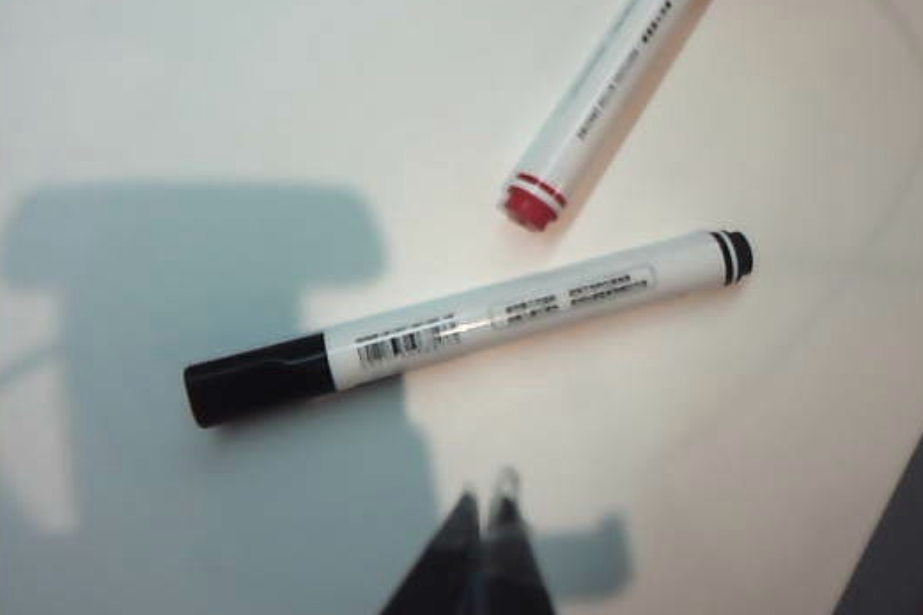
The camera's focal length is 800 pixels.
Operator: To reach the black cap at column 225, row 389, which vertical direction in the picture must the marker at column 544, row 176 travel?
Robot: down
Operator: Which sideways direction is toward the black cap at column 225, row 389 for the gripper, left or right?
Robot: left
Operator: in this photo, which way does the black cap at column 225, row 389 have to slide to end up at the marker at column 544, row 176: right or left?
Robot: right
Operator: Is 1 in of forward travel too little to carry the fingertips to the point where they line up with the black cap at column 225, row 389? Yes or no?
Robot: yes
